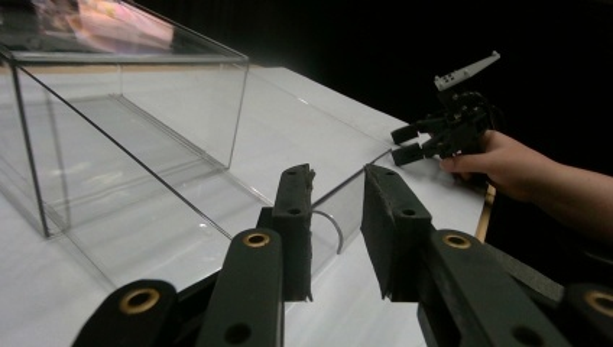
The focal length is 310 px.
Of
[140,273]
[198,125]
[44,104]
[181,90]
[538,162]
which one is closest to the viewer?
[44,104]

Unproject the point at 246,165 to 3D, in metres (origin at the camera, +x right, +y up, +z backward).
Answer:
(-0.064, 0.009, -0.334)

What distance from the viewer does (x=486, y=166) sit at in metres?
0.41

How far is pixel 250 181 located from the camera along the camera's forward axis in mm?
312

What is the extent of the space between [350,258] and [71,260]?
0.19 meters

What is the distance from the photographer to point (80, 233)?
0.675 feet

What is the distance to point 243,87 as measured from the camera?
0.27 metres

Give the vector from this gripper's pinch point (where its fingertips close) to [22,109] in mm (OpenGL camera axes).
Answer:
(-146, 38, -36)

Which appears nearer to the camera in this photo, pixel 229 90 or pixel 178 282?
pixel 178 282

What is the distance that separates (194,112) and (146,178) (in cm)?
7.1

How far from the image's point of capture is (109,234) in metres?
0.21

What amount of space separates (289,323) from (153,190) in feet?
0.51

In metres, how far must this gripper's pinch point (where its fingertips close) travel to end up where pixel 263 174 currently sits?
0.22

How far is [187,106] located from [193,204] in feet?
0.27

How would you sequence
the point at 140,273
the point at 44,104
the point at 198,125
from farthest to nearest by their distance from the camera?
the point at 198,125, the point at 140,273, the point at 44,104

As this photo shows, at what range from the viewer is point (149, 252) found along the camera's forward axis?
8.23 inches

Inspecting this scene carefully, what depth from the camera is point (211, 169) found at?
309 mm

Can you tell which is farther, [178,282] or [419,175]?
[419,175]

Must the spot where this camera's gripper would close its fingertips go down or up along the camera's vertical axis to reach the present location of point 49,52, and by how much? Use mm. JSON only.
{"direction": "up", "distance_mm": 69}

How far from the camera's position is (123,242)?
0.21m

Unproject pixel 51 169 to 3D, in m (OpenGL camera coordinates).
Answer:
(-0.156, 0.002, -0.190)

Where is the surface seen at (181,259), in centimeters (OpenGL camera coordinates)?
(-8.5, -5.8, -21.1)

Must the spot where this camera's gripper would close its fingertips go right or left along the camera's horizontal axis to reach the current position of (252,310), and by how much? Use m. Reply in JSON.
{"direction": "left", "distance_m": 0.018}

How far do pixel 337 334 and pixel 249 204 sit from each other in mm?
133

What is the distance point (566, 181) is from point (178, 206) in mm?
438

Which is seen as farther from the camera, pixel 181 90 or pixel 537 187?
pixel 537 187

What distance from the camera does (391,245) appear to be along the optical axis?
0.08 m
